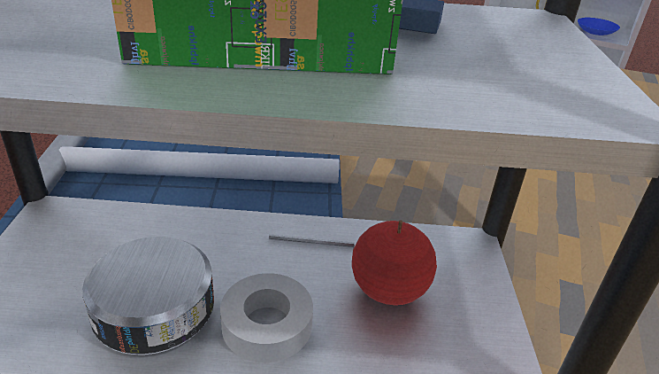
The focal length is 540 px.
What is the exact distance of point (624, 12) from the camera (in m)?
2.048

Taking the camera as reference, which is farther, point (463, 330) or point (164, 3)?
point (463, 330)

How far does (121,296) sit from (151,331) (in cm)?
3.2

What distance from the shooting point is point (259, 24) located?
24.9 centimetres

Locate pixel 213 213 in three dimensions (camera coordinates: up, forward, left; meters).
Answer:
(-0.023, 0.479, 0.103)

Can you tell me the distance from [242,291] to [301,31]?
0.657ft

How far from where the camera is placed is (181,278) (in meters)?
0.364

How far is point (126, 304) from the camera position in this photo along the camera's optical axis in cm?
34.2

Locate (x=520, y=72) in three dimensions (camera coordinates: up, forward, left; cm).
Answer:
(5.9, 27.9, -9.8)

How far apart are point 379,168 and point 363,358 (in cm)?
26.4

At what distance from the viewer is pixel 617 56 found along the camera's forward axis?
2130mm

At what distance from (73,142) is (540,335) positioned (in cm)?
47.3

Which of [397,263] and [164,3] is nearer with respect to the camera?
[164,3]

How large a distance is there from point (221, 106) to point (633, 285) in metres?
0.207

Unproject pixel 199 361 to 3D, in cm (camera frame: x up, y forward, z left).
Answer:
(-11.4, 35.3, 8.5)

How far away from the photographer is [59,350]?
352mm

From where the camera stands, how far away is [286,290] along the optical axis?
1.257ft

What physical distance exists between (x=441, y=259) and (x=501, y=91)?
0.218m

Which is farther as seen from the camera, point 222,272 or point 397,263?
point 222,272

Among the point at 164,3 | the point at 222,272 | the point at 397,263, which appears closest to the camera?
the point at 164,3

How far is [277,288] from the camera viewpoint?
1.260 feet

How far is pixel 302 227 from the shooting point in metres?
0.471

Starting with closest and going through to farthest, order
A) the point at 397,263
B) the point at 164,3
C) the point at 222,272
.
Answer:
1. the point at 164,3
2. the point at 397,263
3. the point at 222,272
